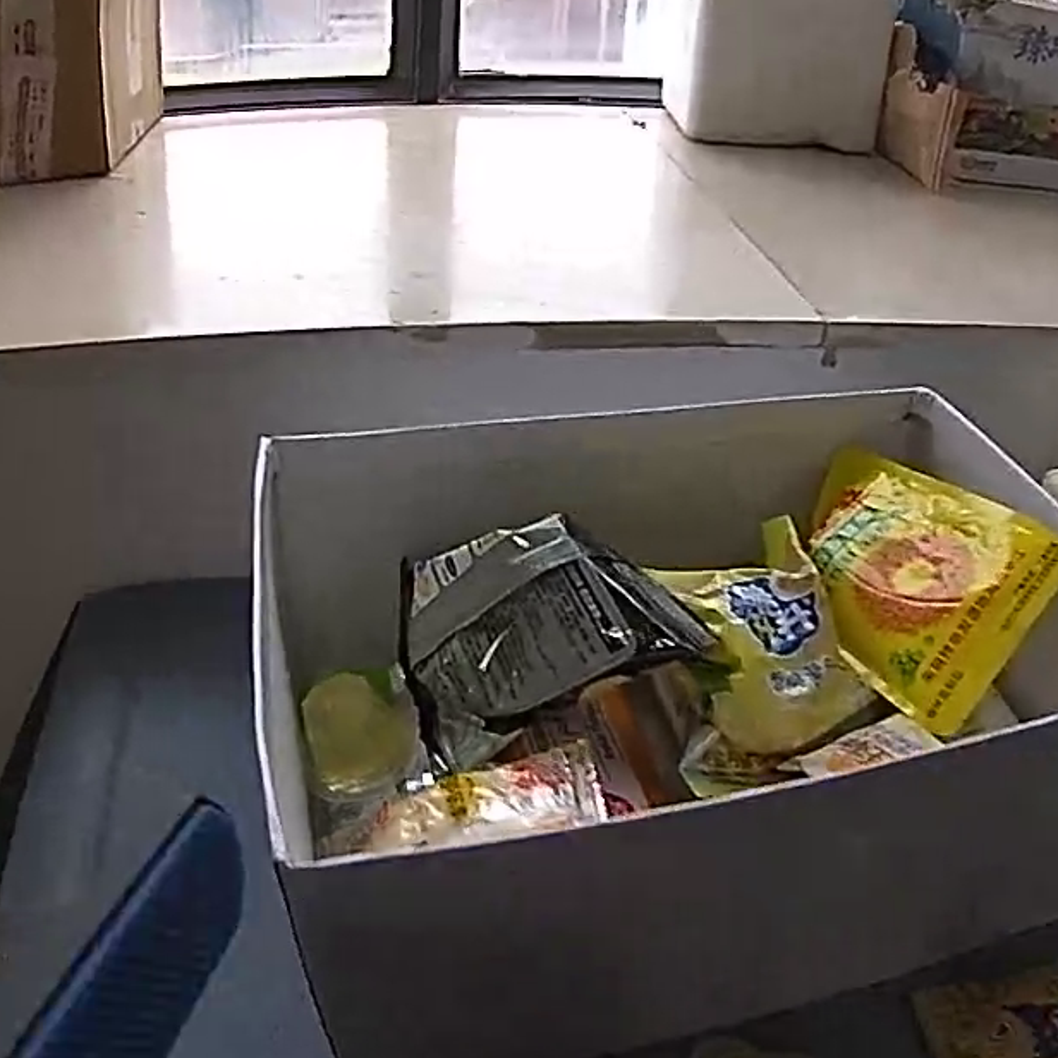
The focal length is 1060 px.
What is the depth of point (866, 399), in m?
0.459
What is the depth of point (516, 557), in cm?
36.6
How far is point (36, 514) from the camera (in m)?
0.446
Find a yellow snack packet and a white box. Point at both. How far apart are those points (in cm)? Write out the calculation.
Yellow snack packet: pixel (945, 579), depth ≈ 39.4 cm
White box: pixel (449, 967), depth ≈ 25.0 cm
Offset in the image plane ≈ 18.4 cm
Depth offset = 39.4 - 25.0 = 14.4 cm
Straight-line distance = √(offset in the image plane² + depth offset²) = √(18.4² + 14.4²) = 23.4 cm
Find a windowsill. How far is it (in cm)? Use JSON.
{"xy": [421, 215], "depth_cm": 60.3}
